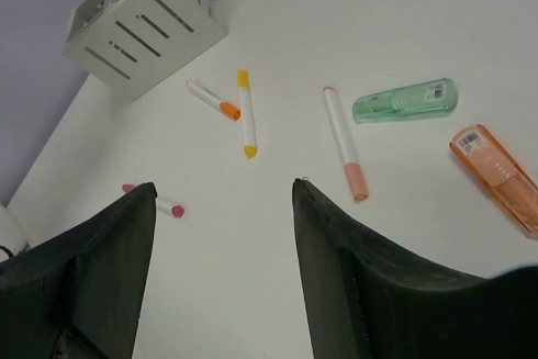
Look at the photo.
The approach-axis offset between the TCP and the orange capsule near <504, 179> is 0.072 m.
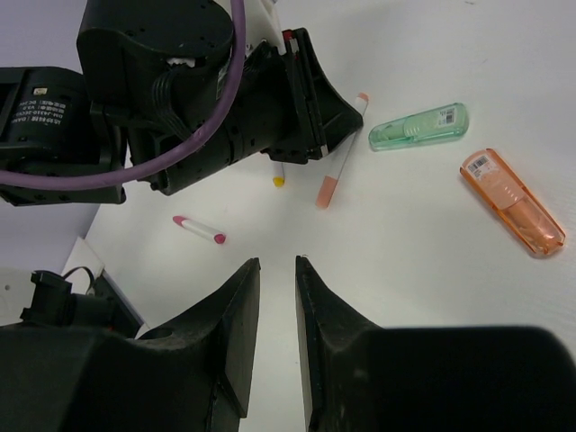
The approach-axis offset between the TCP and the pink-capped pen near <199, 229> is 0.208 m.
